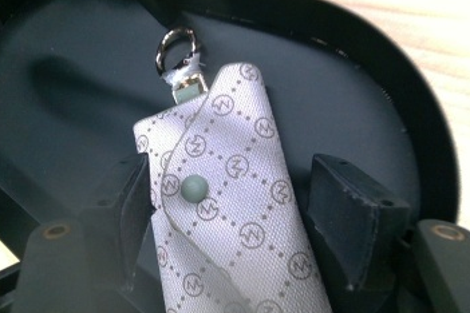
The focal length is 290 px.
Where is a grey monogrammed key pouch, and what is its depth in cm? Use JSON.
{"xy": [226, 195], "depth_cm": 10.5}
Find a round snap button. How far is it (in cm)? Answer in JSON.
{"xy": [194, 187], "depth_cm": 10.7}
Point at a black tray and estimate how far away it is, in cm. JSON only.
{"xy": [15, 110], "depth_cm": 20.1}
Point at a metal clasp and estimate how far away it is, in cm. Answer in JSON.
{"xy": [176, 48], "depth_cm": 15.5}
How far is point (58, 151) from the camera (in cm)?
17.8
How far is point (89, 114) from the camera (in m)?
0.173
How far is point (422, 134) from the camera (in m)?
0.098
